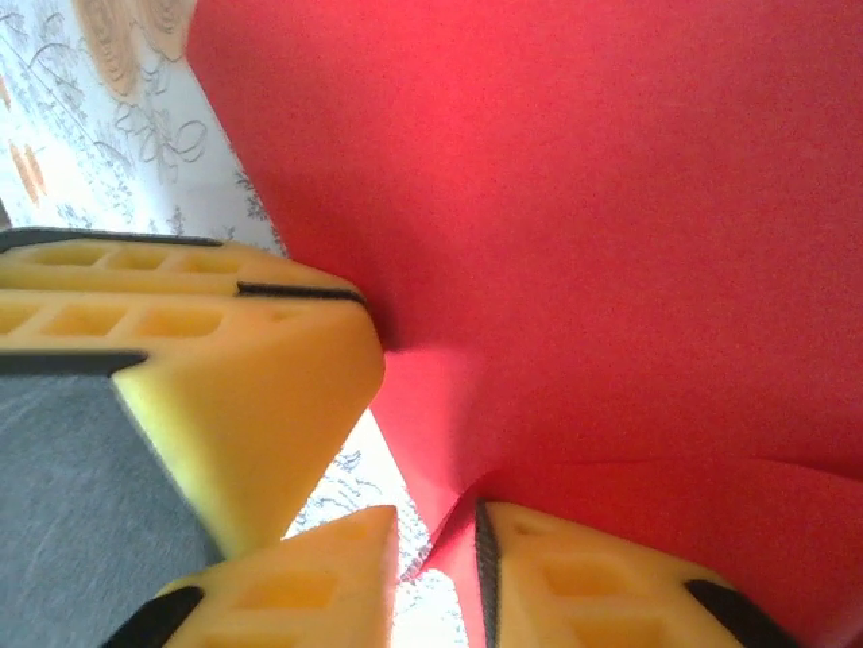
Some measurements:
gripper centering move for the red sheet seen at x=588, y=205 (cm; positive means left and down) = (-1.6, -5.9)
